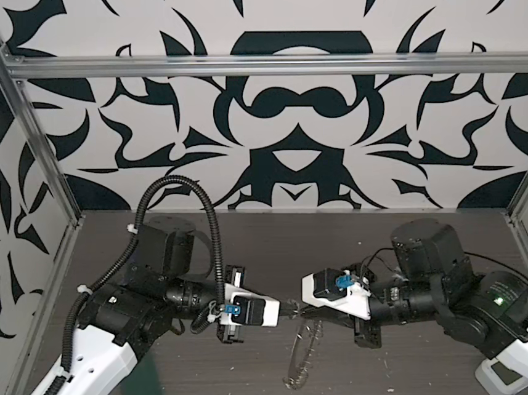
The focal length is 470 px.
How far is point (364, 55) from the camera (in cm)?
94.2
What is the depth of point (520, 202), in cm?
122.5
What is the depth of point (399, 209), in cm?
126.5
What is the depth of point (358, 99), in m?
1.035
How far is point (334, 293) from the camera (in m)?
0.521
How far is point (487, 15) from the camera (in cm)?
89.0
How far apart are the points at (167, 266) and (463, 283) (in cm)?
33.9
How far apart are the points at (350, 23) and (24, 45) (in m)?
0.645
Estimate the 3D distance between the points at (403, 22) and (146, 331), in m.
0.769
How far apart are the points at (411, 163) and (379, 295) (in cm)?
70.3
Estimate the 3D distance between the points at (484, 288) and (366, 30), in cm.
63.8
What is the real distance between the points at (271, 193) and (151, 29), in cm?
48.0
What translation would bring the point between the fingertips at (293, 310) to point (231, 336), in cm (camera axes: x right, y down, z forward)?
-8.0, 2.7, -5.5
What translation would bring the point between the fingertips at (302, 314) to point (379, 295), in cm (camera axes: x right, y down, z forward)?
8.9, -3.4, -8.2
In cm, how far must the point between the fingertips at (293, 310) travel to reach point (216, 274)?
16.5
